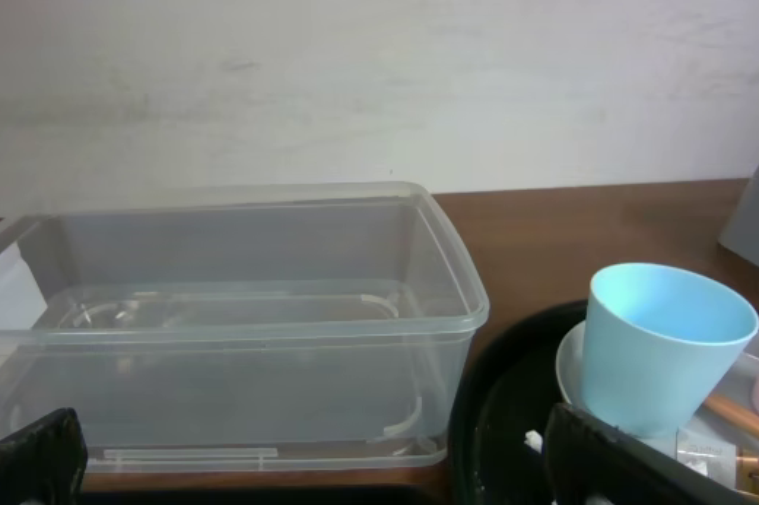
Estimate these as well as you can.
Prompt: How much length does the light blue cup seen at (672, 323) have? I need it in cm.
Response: 10.1 centimeters.

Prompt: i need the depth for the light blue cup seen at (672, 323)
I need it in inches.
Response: 11.3 inches.

